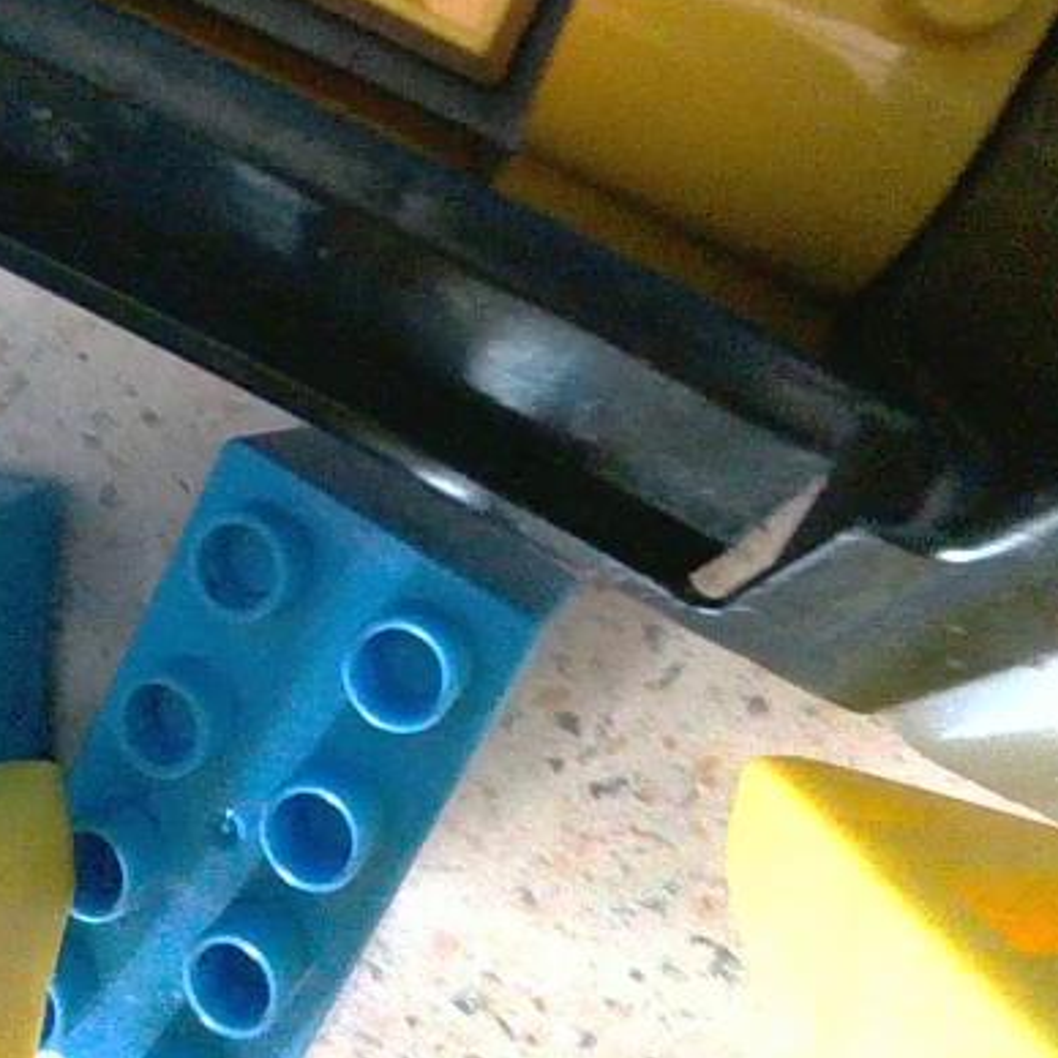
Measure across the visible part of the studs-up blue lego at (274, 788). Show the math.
Actual size ~ 3.2 cm
Edge pixels: (107, 700), (413, 861)
Apparent size = sqrt((413 - 107)**2 + (861 - 700)**2) = 346 px
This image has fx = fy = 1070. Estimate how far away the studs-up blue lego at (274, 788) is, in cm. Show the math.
Distance from the camera = focal length * actual size / apparent size = 1070 * 3.2 / 346 = 9.9 cm
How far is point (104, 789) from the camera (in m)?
0.101
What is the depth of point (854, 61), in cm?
7.8
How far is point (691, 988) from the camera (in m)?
0.113
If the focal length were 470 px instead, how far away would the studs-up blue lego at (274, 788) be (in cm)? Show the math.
Distance from the camera = focal length * actual size / apparent size = 470 * 3.2 / 346 = 4.3 cm
